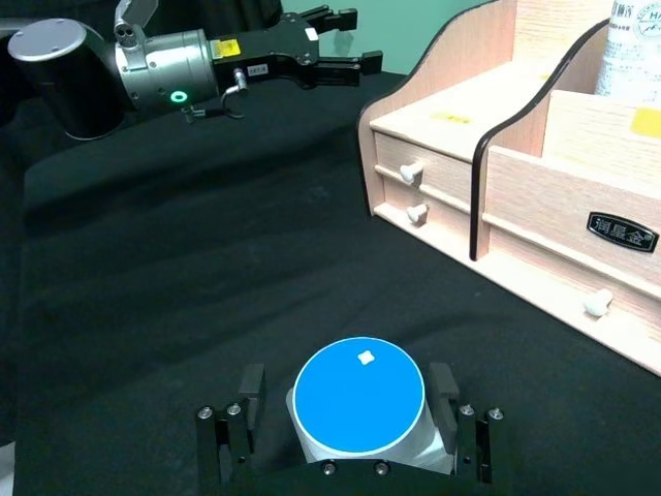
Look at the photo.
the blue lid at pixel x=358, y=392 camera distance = 0.148 meters
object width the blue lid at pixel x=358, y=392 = 0.048 meters
